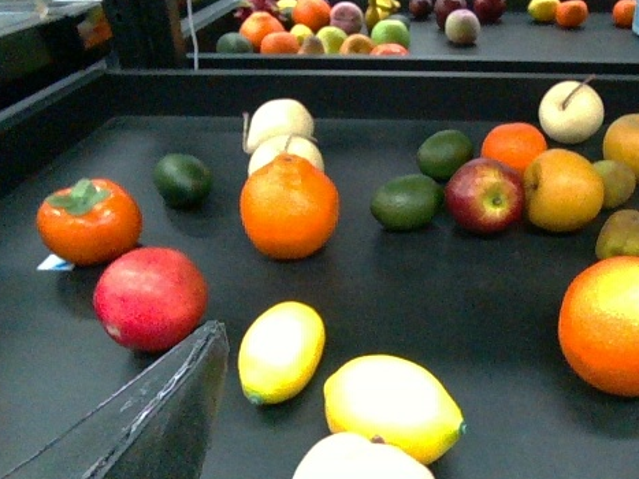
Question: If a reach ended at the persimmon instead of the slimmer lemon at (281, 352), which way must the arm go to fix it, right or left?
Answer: right

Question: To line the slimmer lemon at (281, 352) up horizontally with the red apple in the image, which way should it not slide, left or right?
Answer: right

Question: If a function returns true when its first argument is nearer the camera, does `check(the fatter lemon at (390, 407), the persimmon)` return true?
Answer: yes

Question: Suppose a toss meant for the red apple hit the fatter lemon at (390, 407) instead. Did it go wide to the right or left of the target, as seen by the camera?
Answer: right

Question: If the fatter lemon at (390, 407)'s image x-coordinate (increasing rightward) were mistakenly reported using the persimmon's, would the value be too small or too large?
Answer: too small

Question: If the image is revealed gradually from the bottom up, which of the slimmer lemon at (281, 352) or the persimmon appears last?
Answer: the persimmon

